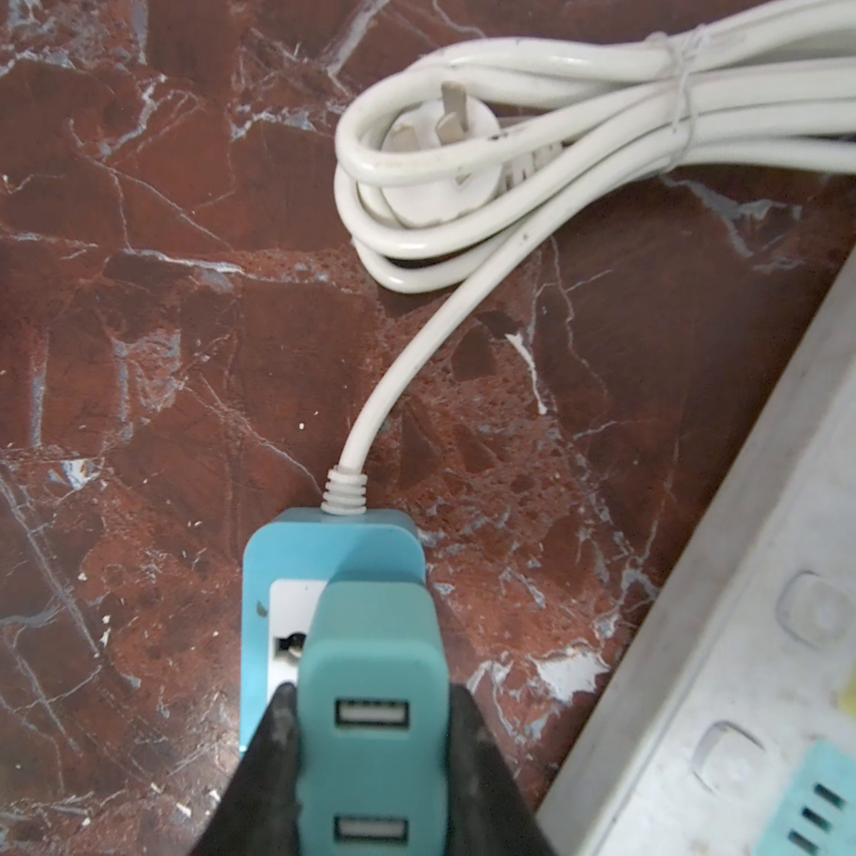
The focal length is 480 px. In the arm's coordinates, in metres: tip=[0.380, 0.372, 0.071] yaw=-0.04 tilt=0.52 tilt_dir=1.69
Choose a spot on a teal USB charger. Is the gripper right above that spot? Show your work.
Teal USB charger: at (369, 651)
Where the gripper would land: (359, 707)
Gap right in the image ≈ 0.003 m
Gap up in the image ≈ 0.016 m
Image right, in the arm's axes = (cos(yaw), sin(yaw)) = (cos(-0.04), sin(-0.04)) = (0.999, -0.040)
Image up, in the arm's axes = (-sin(yaw), cos(yaw)) = (0.040, 0.999)
Move = gap right * image right + gap up * image up = 0.003 * (0.999, -0.040) + 0.016 * (0.040, 0.999) = (0.004, 0.016) m
Target = tip + move = (0.380, 0.372) + (0.004, 0.016) = (0.384, 0.388) m
Distance to move = sqrt(0.004^2 + 0.016^2) = 0.016 m
Lined up (within 0.02 m)? 0.016 < 0.02, so yes
